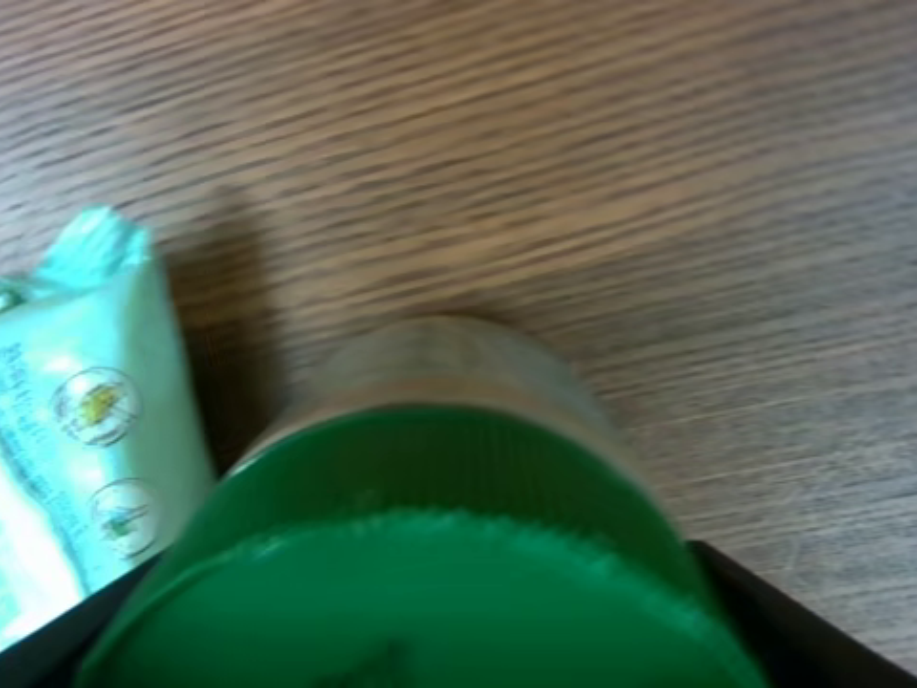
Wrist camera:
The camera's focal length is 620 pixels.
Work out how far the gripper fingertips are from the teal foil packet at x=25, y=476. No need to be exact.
7 centimetres

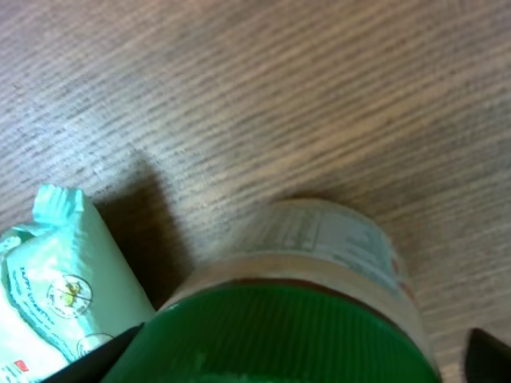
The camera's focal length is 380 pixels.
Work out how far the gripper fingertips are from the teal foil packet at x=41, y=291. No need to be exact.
8 centimetres

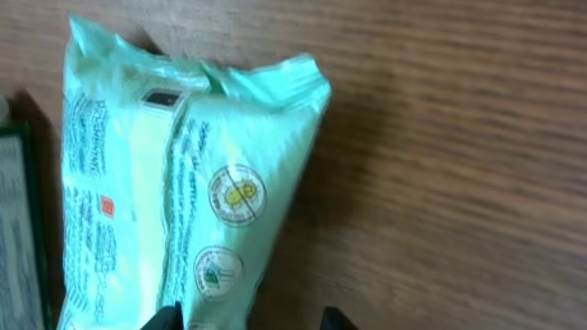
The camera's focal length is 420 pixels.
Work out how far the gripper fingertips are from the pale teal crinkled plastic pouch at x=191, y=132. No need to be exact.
5 centimetres

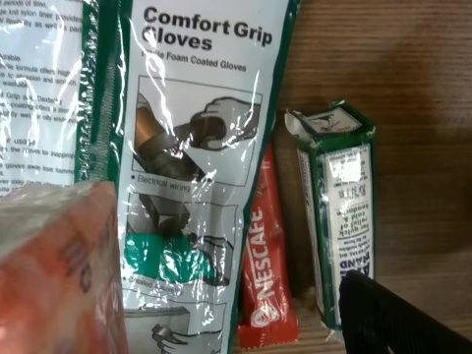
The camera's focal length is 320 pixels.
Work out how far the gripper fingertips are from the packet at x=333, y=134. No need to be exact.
8 centimetres

